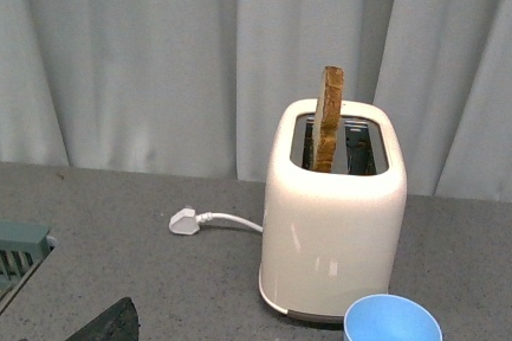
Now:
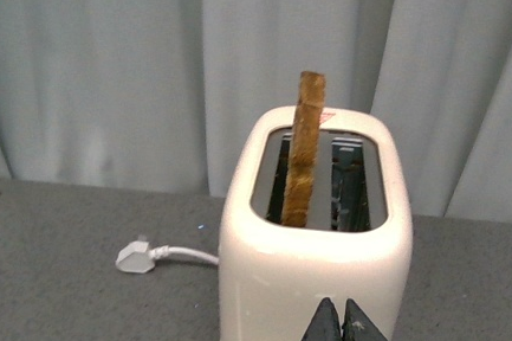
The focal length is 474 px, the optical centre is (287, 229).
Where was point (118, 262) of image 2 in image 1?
[171, 225]
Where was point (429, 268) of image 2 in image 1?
[422, 232]
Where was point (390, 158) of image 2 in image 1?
[390, 134]
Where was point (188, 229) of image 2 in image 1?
[222, 204]
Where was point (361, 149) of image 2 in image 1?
[367, 130]
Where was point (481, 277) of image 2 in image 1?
[464, 239]
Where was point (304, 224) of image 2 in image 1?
[329, 171]
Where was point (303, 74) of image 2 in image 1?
[326, 67]
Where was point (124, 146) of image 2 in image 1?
[167, 137]
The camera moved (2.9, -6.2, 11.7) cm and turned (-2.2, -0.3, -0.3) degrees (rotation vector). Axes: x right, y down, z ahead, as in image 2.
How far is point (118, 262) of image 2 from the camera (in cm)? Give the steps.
In image 1: (171, 225)
Lens distortion: small
Corrected for the turn = (171, 225) rotated by (2.2, 0.3, 0.3) degrees = (174, 206)
Shift in x = 174 - 118 = 56 px
Pixels from centre = 174 - 287 = -113 px
Depth = (focal length * move right - pixels from centre * move ahead) / shift = (474 * 2.9 - (-113) * 11.7) / 56 = (1374.6 - (-1322.1)) / 56 = 2696.7 / 56 = 48.2 cm
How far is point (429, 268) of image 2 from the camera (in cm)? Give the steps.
In image 1: (422, 232)
Lens distortion: small
Corrected for the turn = (422, 232) rotated by (2.2, 0.3, 0.3) degrees = (425, 215)
Shift in y = 215 - 268 = -53 px
Pixels from centre = 215 - 229 = -14 px
Depth = (focal length * move down - pixels from centre * move ahead) / shift = (474 * (-6.2) - (-14) * 11.7) / (-53) = (-2938.8 - (-163.8)) / (-53) = -2775 / (-53) = 52.4 cm
